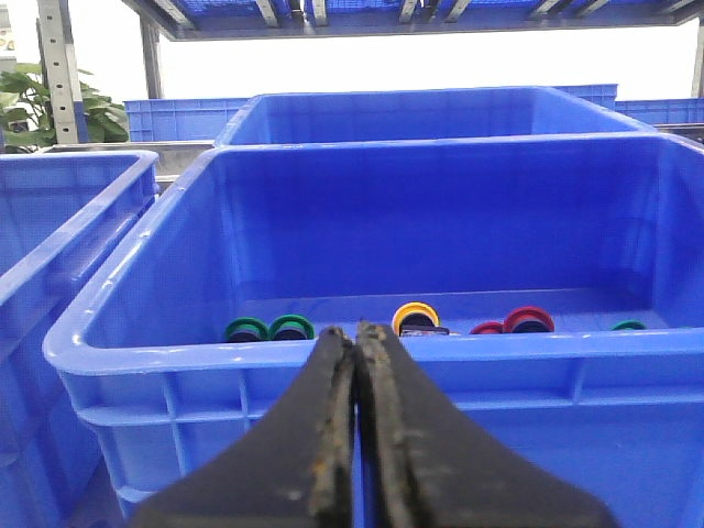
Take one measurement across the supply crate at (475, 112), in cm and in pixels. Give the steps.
Physical size ≈ 43.0 cm
Opposite edges: (231, 120), (606, 109)
Apparent size = √((606 − 231)² + (120 − 109)²) = 375 px
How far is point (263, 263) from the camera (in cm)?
53.3
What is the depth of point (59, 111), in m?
1.307
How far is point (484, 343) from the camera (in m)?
0.210
